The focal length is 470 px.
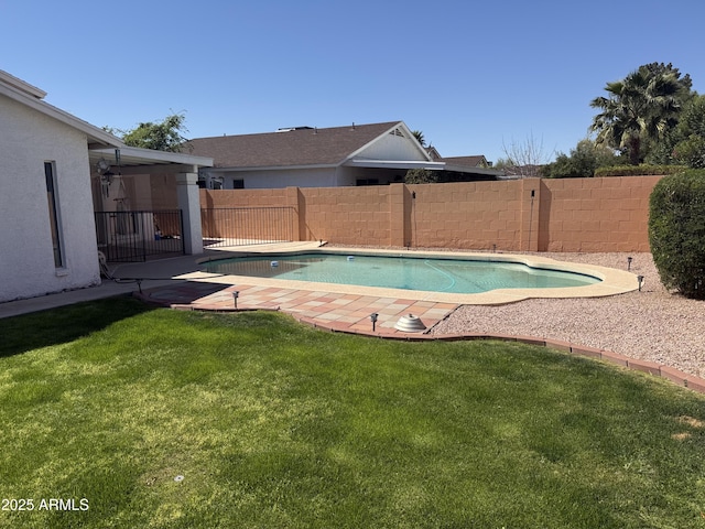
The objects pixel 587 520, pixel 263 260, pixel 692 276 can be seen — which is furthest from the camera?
pixel 263 260

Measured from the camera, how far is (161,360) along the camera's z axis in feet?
17.6

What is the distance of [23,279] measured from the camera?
8664 millimetres

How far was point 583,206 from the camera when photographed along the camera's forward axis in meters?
14.1

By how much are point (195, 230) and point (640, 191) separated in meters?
13.6

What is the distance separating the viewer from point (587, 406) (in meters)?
4.12

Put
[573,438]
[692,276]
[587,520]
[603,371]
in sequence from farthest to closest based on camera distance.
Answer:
[692,276] > [603,371] > [573,438] > [587,520]

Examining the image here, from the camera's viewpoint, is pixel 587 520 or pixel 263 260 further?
pixel 263 260

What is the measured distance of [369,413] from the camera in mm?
4012

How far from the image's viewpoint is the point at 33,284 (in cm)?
884

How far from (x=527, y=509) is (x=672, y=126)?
3407 centimetres

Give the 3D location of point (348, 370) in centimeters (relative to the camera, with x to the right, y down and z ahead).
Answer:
(-4, 113, 498)

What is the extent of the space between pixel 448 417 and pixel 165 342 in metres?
3.81

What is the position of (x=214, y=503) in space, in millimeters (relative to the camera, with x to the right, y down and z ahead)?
(-857, 1478, 2904)

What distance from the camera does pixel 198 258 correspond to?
14.6 metres

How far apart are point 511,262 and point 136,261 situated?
11.2 metres

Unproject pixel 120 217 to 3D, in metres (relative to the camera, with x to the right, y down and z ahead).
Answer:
(-9.01, -1.82, 18.20)

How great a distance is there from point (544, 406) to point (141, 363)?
4.24 metres

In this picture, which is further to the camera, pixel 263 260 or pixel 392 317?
pixel 263 260

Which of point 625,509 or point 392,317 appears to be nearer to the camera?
point 625,509

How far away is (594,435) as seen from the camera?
11.9 ft

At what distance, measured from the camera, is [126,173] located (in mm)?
17703

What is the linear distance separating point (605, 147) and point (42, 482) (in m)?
34.3
